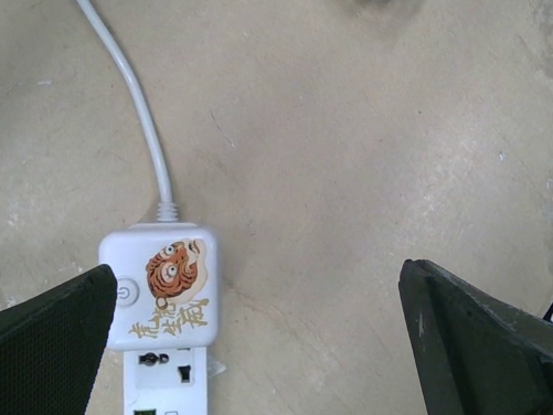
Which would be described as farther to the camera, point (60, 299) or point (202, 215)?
point (202, 215)

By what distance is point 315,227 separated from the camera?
0.326 meters

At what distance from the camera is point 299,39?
325mm

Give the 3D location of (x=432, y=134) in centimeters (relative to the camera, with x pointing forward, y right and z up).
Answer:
(33.5, 11.2, 5.3)

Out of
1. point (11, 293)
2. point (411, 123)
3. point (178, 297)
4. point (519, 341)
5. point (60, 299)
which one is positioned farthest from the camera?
point (411, 123)

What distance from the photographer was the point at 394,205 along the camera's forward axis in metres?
0.332

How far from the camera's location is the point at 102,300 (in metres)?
0.135

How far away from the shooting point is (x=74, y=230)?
0.308m

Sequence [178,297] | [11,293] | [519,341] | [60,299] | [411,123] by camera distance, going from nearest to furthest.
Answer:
[519,341] < [60,299] < [178,297] < [11,293] < [411,123]

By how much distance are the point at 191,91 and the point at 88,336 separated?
0.221 meters

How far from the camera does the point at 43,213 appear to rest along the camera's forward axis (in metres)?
0.306

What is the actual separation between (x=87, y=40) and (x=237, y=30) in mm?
98

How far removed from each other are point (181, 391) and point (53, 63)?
0.221m

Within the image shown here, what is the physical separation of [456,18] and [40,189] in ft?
1.022

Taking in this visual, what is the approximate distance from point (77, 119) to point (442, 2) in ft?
0.878

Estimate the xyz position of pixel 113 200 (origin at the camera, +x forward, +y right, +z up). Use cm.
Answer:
(31.1, -10.6, 0.5)

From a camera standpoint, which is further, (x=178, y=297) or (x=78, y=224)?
(x=78, y=224)

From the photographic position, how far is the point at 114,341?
223mm

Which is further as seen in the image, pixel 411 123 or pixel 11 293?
pixel 411 123

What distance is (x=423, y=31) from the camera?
335 mm

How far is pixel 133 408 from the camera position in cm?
28.3

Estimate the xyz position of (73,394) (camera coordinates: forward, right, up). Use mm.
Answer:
(116, -49, -45)

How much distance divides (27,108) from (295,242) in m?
0.194
